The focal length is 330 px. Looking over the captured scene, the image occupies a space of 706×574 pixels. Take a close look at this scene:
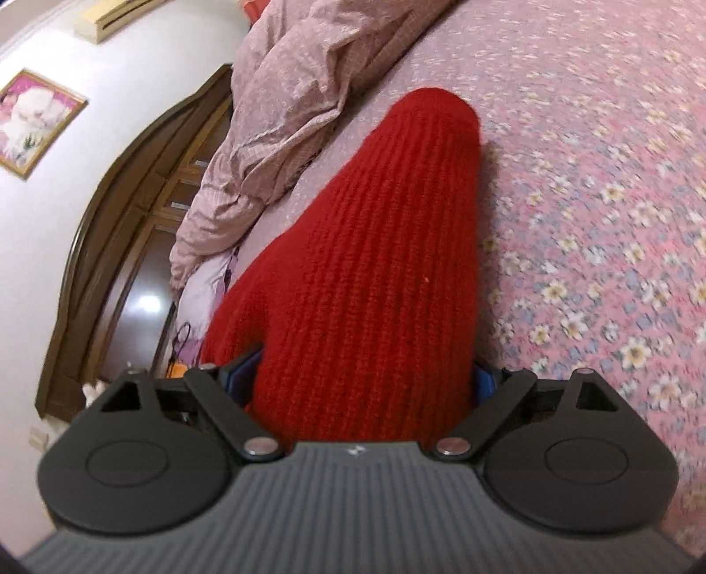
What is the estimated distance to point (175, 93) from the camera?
1.495 meters

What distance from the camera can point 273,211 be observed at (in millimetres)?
670

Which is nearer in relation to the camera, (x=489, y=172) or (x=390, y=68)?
(x=489, y=172)

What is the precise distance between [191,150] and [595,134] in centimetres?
166.3

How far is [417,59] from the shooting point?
0.364 metres

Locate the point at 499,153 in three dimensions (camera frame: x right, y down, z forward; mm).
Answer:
(87, -73, 179)

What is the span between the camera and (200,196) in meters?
0.812

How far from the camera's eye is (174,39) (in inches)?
61.15

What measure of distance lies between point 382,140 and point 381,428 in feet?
0.442

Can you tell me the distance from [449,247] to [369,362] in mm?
60

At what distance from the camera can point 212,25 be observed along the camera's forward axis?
1.773 m

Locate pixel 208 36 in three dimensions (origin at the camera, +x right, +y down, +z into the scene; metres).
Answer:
(-1.070, -1.707, 1.732)

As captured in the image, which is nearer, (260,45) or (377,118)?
(377,118)

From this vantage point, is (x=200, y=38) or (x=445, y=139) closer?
(x=445, y=139)

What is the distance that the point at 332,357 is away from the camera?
0.314 feet

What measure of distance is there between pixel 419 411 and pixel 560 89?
20.0 cm

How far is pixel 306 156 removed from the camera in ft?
1.859
